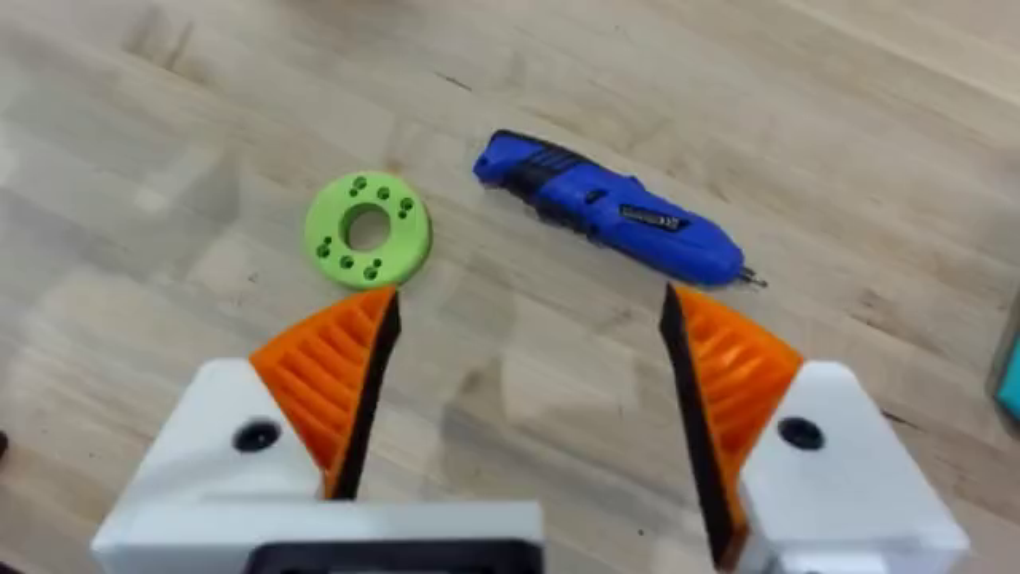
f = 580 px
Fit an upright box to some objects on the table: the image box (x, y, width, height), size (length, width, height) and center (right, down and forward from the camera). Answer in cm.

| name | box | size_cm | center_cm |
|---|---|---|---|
| blue electric screwdriver | [473, 131, 294, 156] | [20.5, 4.7, 4.2] | [7.6, -4.9, 41.2] |
| green plastic ring | [304, 172, 128, 118] | [8.7, 8.1, 2.0] | [-9.9, -3.8, 42.1] |

